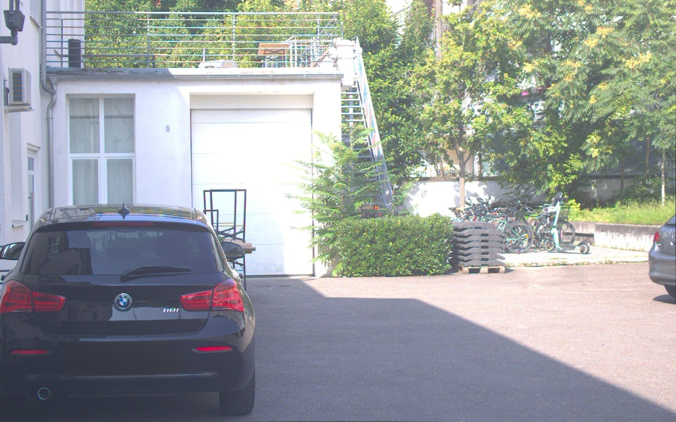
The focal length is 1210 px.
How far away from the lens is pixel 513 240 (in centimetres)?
2658

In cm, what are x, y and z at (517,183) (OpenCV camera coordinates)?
(536, -68, 3555)

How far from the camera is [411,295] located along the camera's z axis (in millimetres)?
17923

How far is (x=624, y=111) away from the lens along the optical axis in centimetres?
2972

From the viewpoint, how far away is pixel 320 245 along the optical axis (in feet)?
78.6

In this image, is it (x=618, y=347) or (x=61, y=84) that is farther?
(x=61, y=84)

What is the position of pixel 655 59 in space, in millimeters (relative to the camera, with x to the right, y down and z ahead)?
(7768, -3550, 29316)

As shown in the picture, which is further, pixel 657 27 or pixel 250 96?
pixel 657 27

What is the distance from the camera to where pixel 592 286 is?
19902mm

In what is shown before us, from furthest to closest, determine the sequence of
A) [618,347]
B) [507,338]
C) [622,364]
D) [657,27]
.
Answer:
[657,27], [507,338], [618,347], [622,364]

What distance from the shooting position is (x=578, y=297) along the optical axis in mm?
17699

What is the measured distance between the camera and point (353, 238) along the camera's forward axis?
72.2ft

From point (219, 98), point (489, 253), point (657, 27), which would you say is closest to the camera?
point (489, 253)

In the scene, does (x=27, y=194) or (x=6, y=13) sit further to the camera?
(x=27, y=194)

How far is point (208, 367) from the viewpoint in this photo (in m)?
7.49

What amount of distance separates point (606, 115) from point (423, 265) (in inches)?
397

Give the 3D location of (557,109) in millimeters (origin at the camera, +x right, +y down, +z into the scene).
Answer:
(5948, -2607, 32357)

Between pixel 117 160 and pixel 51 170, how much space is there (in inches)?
54.1

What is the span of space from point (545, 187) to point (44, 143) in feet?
60.1

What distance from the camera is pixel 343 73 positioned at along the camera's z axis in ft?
77.2

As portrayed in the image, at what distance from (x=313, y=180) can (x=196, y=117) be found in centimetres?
271

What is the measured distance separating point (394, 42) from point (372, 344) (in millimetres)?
24258

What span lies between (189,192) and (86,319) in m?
16.1
